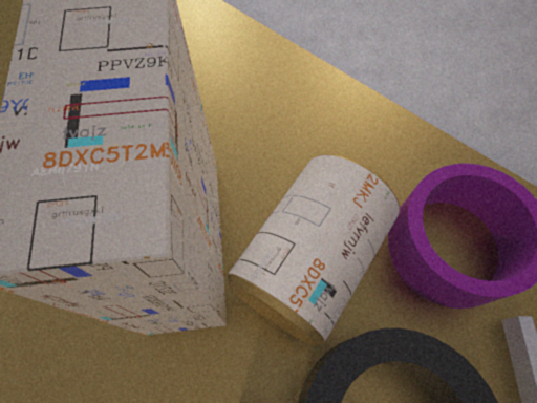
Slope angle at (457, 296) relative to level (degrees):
90°
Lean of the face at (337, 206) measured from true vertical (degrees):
89°
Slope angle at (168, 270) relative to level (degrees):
90°
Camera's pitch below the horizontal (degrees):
66°
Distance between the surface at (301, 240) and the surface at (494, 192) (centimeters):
16 centimetres
